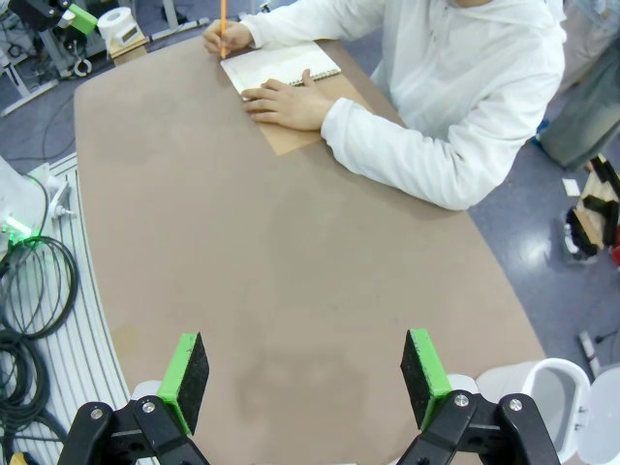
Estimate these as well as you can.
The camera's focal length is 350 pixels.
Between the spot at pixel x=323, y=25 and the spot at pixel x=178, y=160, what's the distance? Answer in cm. 42.4
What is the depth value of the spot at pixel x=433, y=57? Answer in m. 0.543
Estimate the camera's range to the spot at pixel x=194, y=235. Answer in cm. 51.2
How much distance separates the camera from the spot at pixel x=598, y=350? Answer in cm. 133.8
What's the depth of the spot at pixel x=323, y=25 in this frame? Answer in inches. 26.0
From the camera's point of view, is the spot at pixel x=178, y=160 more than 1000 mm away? no
